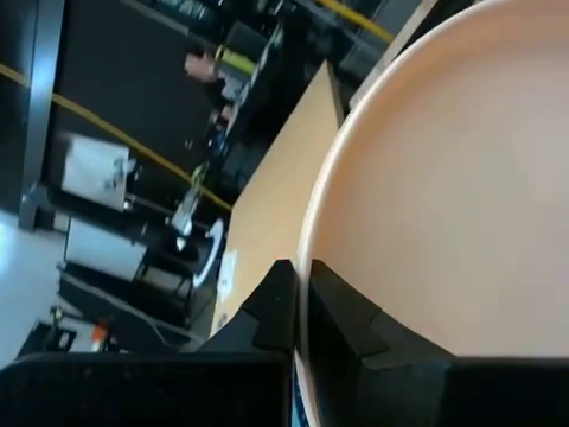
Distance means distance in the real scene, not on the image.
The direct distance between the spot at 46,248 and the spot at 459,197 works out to 4881 millimeters.
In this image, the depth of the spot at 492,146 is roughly 131 millimeters.
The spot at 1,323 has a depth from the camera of 3343 millimeters.
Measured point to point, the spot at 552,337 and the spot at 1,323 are 4327 millimeters apart.
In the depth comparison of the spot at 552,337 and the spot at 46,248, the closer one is the spot at 552,337.
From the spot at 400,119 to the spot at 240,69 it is 2241 millimeters.
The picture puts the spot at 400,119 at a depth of 126 millimeters.
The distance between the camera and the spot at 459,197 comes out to 129 millimeters.
